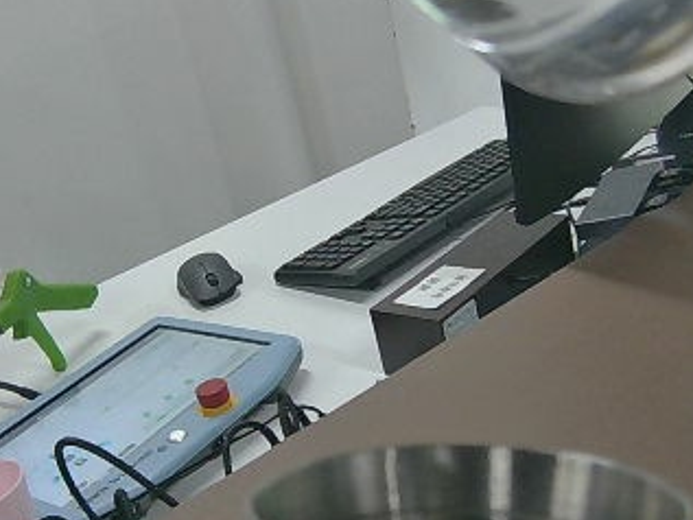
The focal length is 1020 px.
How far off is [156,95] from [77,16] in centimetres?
27.7

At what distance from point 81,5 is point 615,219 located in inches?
73.53

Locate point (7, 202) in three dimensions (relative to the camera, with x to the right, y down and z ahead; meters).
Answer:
(-0.824, -0.140, 2.502)

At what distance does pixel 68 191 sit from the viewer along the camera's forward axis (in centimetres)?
258.5

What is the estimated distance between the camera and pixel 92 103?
2583 mm

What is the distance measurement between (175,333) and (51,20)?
166.2cm

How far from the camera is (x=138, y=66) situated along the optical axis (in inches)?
103.65

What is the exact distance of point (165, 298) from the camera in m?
1.22

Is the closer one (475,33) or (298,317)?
(475,33)

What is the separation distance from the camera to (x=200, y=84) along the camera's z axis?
2.74 meters

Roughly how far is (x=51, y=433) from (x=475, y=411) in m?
0.45

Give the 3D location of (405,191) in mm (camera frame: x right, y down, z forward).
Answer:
(80, -93, 1380)

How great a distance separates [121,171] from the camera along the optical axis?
2.66 metres

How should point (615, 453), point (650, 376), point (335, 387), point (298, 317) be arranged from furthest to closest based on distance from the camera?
1. point (298, 317)
2. point (335, 387)
3. point (650, 376)
4. point (615, 453)

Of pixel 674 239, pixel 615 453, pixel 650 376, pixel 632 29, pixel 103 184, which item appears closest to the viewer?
pixel 632 29

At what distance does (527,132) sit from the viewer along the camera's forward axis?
80.7 cm

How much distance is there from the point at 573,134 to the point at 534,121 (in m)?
0.06

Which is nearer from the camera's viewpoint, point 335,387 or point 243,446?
point 243,446

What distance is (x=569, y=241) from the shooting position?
1.01 m

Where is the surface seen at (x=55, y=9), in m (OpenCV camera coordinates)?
(-0.698, -0.600, 2.489)

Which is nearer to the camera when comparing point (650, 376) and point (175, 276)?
point (650, 376)

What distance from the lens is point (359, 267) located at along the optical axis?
110.1cm

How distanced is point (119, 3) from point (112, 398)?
1.82 m
